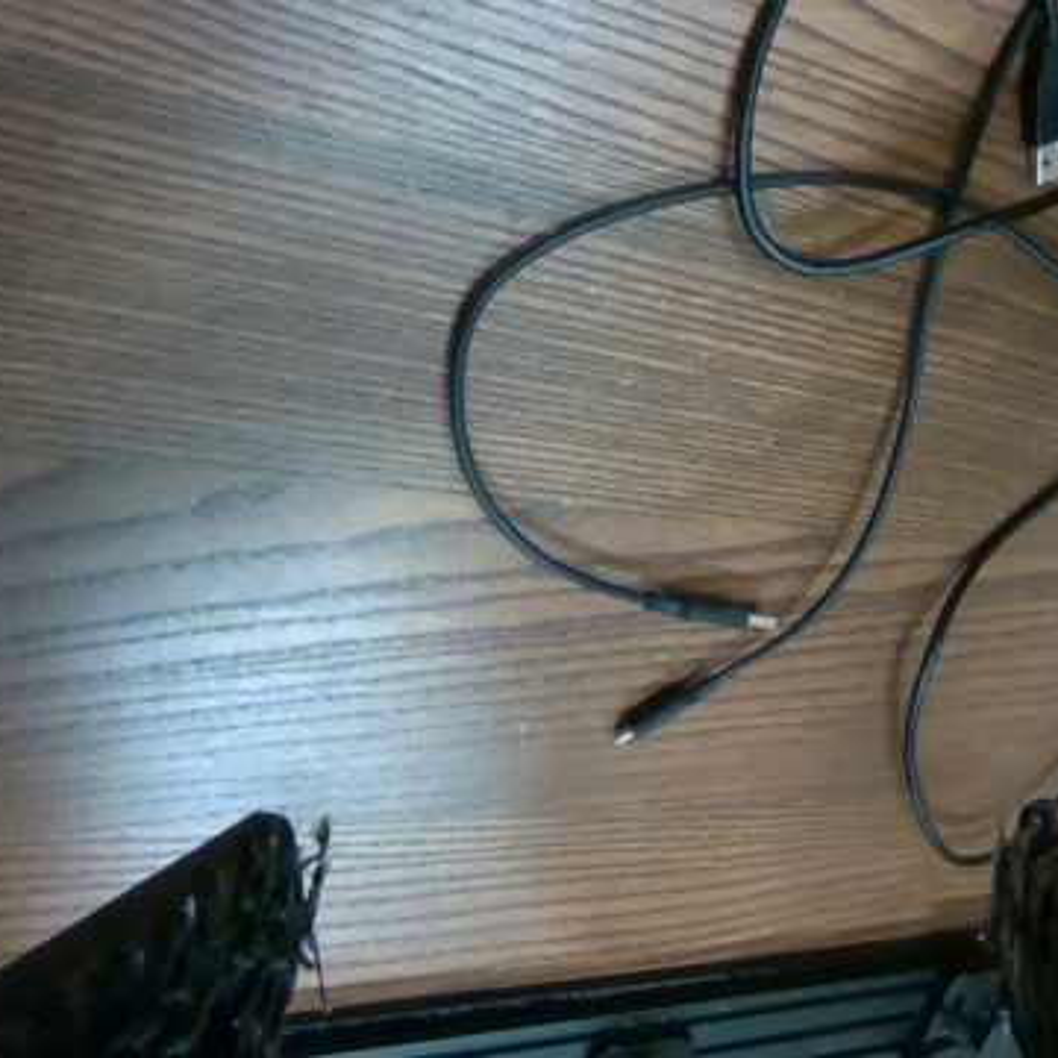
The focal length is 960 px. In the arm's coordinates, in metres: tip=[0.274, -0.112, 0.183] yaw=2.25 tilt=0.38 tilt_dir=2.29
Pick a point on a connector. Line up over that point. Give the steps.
Connector: at (1050, 83)
Going straight down, the gripper lands at: (396, 368)
Offset right in the picture: about 0.199 m
Offset up in the picture: about 0.072 m
Picture right, in the arm's axes = (cos(yaw), sin(yaw)) = (cos(2.25), sin(2.25)) = (-0.628, 0.778)
Picture up, in the arm's axes = (-sin(yaw), cos(yaw)) = (-0.778, -0.628)
Move = offset right * picture right + offset up * picture up = 0.199 * (-0.628, 0.778) + 0.072 * (-0.778, -0.628) = (-0.181, 0.110) m
Goal = tip + move = (0.274, -0.112) + (-0.181, 0.110) = (0.093, -0.002) m
Length of the move = sqrt((-0.181)^2 + 0.110^2) = 0.212 m
Lined up before the move (within 0.02 m)? 0.212 >= 0.02, so no
